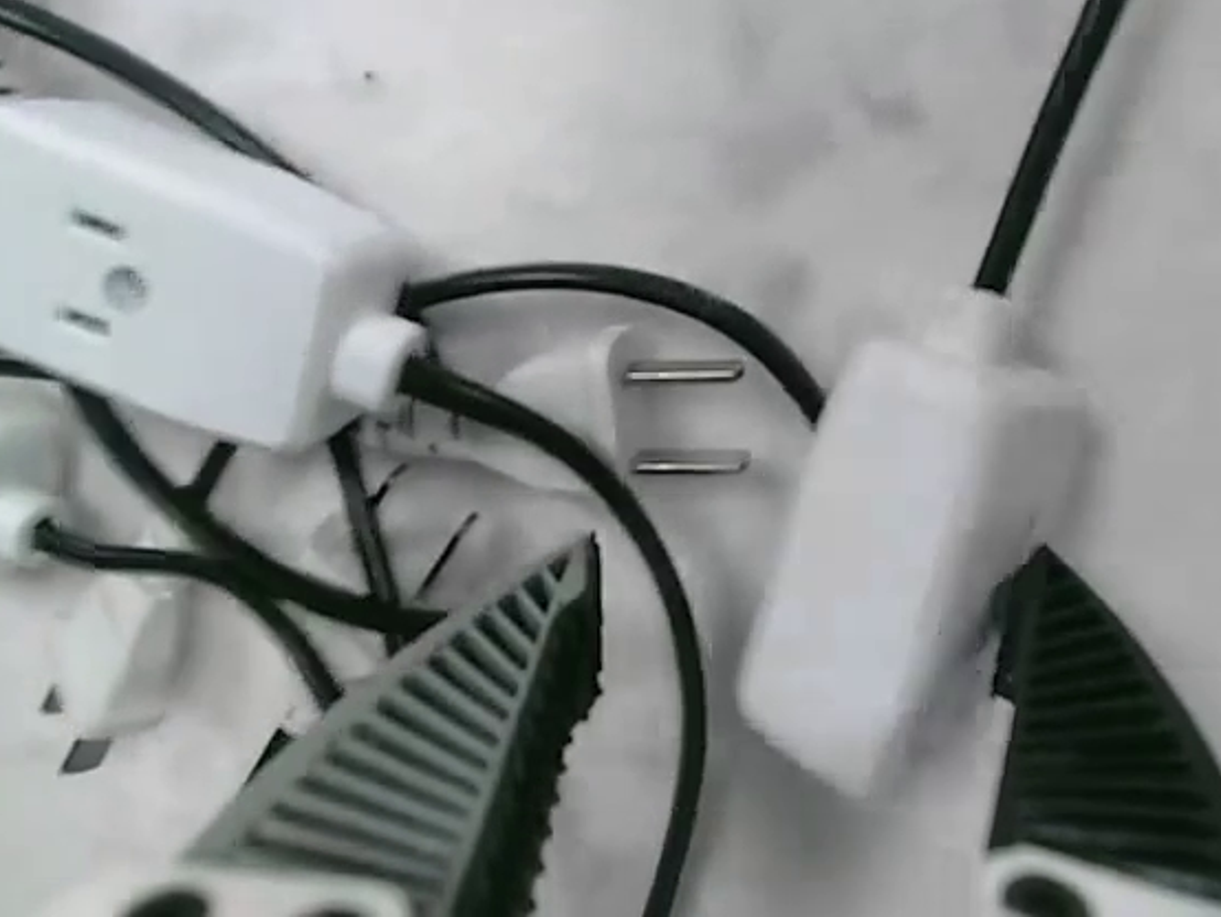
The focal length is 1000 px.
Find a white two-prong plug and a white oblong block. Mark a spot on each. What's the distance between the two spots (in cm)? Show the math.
White two-prong plug: pixel (604, 408), depth ≈ 12.8 cm
White oblong block: pixel (902, 543), depth ≈ 10.4 cm
Offset across the image ≈ 3.4 cm
Depth offset = 12.8 − 10.4 = 2.4 cm
Straight-line distance = √(offset across the image² + depth offset²) = √(3.4² + 2.4²) = 4.2 cm
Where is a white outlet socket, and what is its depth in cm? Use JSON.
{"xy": [153, 298], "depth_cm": 11.2}
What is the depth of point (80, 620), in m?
0.154
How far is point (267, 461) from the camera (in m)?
0.142
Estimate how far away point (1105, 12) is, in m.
0.102
